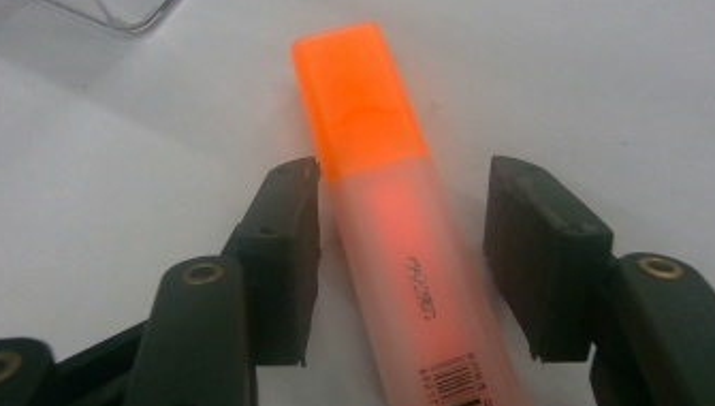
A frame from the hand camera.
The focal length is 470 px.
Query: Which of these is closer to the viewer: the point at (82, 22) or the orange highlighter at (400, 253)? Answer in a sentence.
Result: Of the point at (82, 22) and the orange highlighter at (400, 253), the camera is closer to the orange highlighter at (400, 253).
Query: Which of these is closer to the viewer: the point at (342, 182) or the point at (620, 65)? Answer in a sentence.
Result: Of the point at (342, 182) and the point at (620, 65), the camera is closer to the point at (342, 182).
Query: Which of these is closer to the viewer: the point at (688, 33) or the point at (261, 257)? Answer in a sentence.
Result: Of the point at (688, 33) and the point at (261, 257), the camera is closer to the point at (261, 257).
